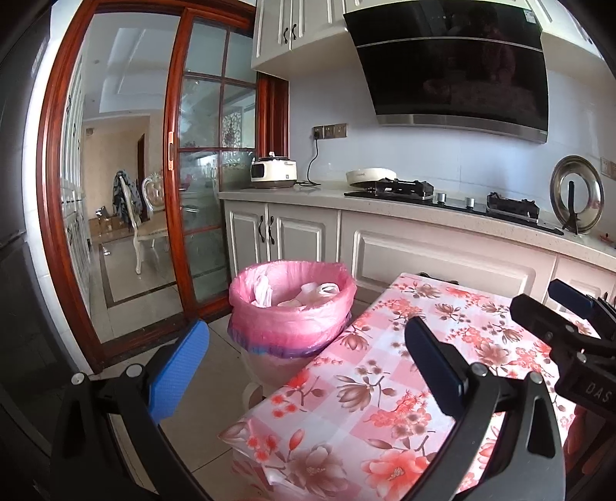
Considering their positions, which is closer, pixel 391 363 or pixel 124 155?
pixel 391 363

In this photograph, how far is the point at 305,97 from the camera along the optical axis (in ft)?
4.620

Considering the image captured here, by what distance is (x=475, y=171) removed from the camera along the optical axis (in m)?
0.904

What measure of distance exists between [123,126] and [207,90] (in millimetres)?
4323

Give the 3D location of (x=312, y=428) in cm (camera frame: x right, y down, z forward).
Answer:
(0.6, 21.8, 23.9)

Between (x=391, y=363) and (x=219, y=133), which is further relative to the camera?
(x=219, y=133)

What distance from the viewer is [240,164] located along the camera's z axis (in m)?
1.524

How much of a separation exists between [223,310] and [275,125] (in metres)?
1.378

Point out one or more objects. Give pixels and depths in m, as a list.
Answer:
- pink bin bag (293, 312): 0.366 m

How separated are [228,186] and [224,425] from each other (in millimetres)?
1391

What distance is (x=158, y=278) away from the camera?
204.3 cm

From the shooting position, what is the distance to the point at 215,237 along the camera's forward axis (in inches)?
59.21

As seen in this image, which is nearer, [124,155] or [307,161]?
[307,161]

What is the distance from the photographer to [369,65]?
2.763 feet

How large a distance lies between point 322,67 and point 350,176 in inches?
33.10

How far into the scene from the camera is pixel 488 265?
53.5cm

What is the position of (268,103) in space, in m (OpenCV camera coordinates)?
(-0.287, -1.095, 1.480)

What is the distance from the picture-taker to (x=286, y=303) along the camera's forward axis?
1.705ft
